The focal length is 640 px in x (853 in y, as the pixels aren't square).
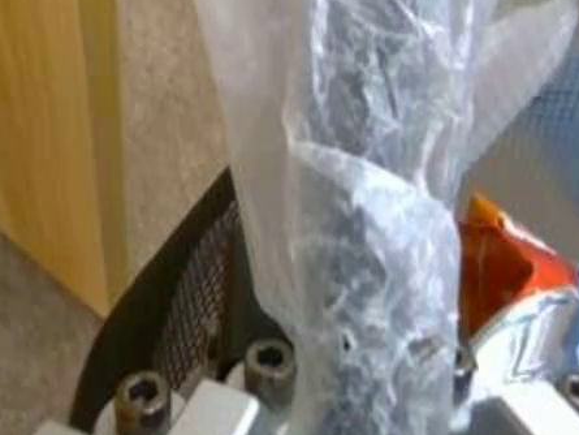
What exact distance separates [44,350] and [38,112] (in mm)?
178

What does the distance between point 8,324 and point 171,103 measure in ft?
0.648

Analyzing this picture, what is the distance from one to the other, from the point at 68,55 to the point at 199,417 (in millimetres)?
222

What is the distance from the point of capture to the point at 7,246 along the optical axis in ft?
1.557

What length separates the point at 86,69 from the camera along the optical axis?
27.9cm

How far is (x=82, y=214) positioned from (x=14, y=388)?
13.3 cm

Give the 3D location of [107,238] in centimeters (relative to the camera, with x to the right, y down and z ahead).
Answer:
(-11.4, 1.0, 38.8)

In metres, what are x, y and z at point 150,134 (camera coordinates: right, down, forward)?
(-0.120, -0.053, 0.539)

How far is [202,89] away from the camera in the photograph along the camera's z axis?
0.570 metres

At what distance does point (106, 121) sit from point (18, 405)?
7.96 inches

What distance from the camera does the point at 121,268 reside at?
1.428ft

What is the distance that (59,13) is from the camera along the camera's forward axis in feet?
0.856

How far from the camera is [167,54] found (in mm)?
576

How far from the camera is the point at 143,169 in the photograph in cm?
52.5

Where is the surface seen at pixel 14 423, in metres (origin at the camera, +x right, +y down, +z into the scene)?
(-0.191, 0.107, 0.428)

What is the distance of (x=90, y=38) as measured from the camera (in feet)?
0.886

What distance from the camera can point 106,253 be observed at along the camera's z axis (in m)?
0.396
